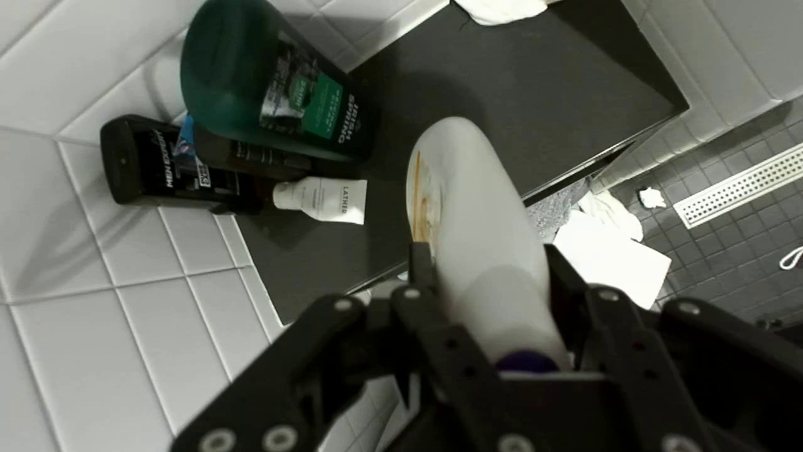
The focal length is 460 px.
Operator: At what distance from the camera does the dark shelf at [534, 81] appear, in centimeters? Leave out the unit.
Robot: 43.7
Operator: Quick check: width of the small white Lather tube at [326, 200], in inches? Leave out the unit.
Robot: 1.8
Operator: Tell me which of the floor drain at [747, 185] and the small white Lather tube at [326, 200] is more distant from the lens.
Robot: floor drain
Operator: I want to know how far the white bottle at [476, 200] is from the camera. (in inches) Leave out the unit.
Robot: 6.3
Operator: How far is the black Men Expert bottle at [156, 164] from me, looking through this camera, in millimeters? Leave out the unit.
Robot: 389
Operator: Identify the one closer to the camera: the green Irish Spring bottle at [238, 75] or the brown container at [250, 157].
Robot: green Irish Spring bottle
